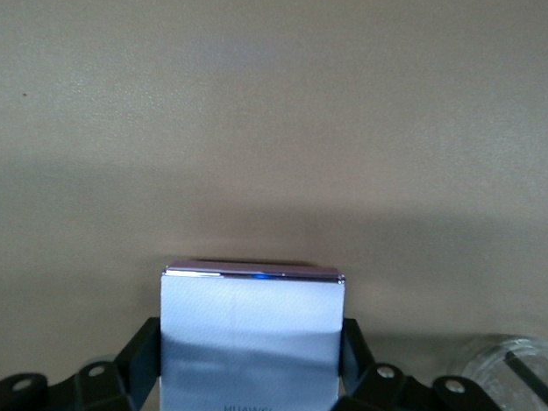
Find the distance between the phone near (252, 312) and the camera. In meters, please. Looks like 0.138 m.
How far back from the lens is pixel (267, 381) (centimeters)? 14.0 cm or so.
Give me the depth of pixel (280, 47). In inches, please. It's 5.9 in away.
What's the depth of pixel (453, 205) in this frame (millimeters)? It's about 157 mm away.
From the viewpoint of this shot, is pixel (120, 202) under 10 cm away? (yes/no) no
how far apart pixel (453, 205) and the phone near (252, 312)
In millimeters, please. Roughly 104 mm in a straight line.
